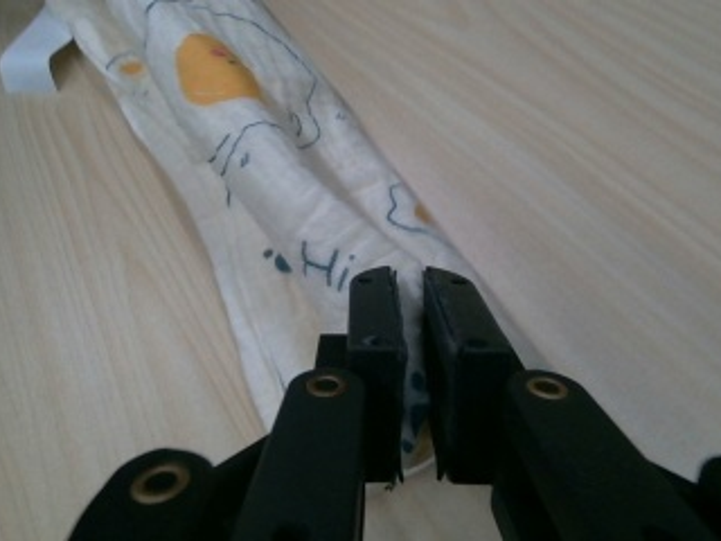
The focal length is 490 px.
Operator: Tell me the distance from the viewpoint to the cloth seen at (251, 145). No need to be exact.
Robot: 18 centimeters.
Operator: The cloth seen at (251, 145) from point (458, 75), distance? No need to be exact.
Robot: Looks like 9 centimeters.
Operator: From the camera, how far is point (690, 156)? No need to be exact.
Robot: Maybe 17 centimeters.
